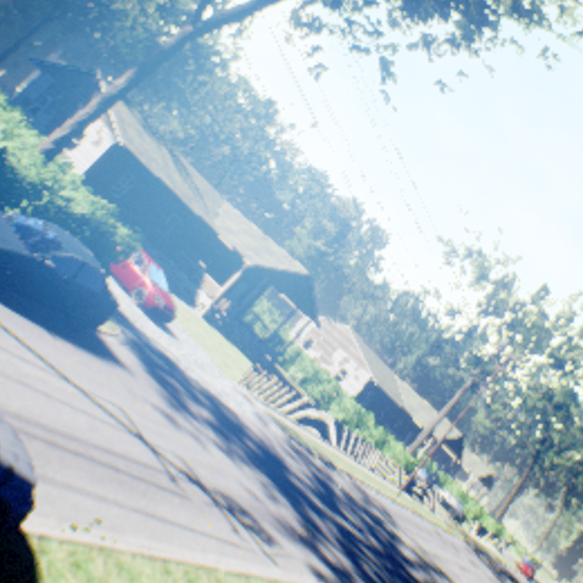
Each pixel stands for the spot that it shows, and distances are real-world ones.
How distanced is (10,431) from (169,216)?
3887 cm

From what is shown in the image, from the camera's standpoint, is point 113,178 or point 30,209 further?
point 113,178

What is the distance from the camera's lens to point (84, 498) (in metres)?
11.6

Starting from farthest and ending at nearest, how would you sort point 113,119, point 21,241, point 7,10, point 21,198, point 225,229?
point 7,10 > point 225,229 > point 113,119 > point 21,198 > point 21,241

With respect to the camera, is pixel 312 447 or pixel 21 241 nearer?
pixel 21 241

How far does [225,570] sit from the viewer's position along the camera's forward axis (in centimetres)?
1331

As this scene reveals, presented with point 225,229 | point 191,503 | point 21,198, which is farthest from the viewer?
point 225,229

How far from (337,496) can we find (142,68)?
17.7 meters

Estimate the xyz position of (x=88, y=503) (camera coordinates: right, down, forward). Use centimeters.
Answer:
(-289, 297, 1162)

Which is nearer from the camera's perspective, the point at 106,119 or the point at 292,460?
the point at 292,460

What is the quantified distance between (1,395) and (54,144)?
12.6 metres

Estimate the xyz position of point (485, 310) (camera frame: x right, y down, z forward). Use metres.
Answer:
(16.14, 1.22, 58.53)

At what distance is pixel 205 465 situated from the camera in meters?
18.3

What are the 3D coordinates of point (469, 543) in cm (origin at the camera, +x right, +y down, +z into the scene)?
(1488, 1990, 6116)

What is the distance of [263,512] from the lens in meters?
18.9

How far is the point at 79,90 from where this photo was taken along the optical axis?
145ft

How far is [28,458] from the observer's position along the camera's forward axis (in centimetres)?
854

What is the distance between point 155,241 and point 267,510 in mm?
30204

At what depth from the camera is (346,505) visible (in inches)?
1155

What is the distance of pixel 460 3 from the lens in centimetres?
2298

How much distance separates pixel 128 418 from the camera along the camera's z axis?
16.7 m

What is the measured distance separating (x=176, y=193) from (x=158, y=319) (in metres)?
14.4

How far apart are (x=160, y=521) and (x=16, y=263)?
22.2 ft
